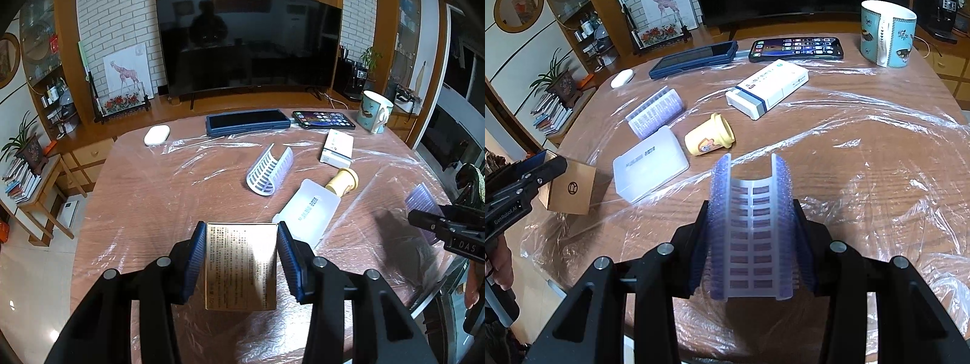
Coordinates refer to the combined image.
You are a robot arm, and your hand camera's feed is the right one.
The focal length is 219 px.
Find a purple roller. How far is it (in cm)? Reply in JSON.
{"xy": [750, 225], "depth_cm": 9.2}
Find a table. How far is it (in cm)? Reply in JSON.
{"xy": [886, 165], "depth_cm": 17.0}
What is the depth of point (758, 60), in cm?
30.5
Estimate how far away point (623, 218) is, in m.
0.196
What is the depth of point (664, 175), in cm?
20.6
